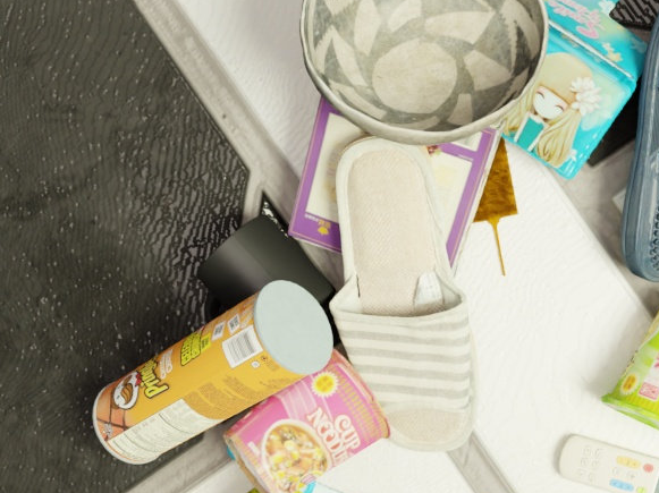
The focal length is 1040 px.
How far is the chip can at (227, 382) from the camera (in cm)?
82.9
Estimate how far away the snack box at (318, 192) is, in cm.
84.8
